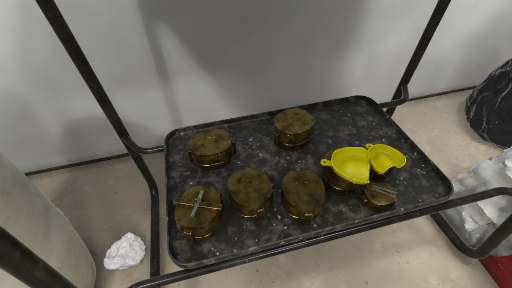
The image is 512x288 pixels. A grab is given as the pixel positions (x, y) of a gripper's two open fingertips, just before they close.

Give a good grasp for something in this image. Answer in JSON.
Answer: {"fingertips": [[279, 199], [326, 206]]}

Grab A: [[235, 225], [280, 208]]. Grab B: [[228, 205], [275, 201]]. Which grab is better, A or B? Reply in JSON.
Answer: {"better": "B", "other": "slips"}

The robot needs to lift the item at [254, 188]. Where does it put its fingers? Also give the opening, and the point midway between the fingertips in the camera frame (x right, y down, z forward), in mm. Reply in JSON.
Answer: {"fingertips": [[227, 198], [273, 194]], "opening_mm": 90, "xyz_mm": [-11, 103, 548]}

